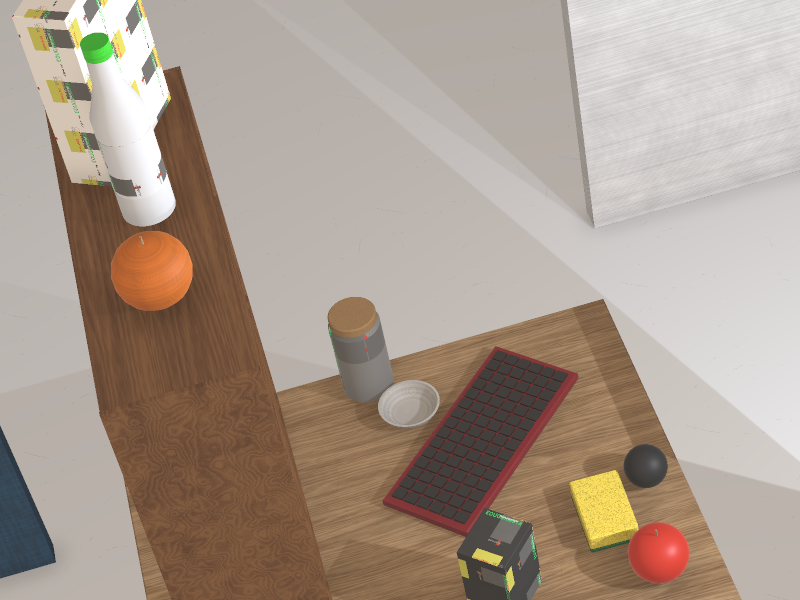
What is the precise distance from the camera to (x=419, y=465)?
2702mm

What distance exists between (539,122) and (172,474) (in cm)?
219.3

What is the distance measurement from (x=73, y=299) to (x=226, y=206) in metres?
0.37

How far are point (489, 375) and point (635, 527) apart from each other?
34.3 centimetres

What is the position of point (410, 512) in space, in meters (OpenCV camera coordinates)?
(0.014, 0.276, 2.659)

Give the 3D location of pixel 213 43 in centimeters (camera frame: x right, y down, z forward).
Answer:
(-41.3, -56.8, 452.7)

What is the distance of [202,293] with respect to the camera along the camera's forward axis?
2.13 metres

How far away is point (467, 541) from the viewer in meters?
2.47

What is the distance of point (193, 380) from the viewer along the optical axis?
2040 millimetres

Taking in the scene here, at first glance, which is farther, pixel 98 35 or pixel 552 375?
pixel 552 375

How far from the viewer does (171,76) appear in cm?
239.5

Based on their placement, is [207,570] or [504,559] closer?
[207,570]

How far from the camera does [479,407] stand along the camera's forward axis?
2.76 metres

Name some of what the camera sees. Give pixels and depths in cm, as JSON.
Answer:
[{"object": "sponge", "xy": [603, 510], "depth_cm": 258.6}, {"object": "bowl", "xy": [409, 404], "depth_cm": 279.9}]

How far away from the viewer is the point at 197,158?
2.28m

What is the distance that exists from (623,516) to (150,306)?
773 millimetres

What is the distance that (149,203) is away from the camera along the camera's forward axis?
7.197ft

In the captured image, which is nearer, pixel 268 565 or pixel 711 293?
pixel 268 565
